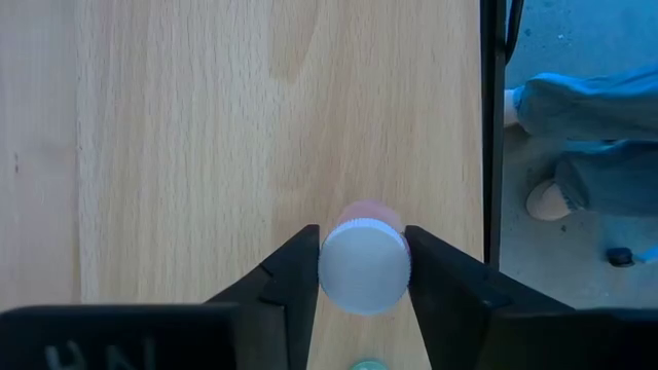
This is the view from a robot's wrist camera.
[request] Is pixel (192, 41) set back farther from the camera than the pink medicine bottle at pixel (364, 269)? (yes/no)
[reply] yes
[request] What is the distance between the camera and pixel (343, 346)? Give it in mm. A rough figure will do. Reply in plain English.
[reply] Pixel (343, 346) lies at roughly 165 millimeters from the camera.
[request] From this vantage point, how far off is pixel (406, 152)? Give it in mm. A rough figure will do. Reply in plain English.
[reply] From the viewpoint of this photo, pixel (406, 152) is 166 millimeters away.
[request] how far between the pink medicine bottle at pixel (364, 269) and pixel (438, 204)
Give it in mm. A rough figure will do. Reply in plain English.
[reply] The distance separating the pink medicine bottle at pixel (364, 269) and pixel (438, 204) is roughly 85 millimeters.
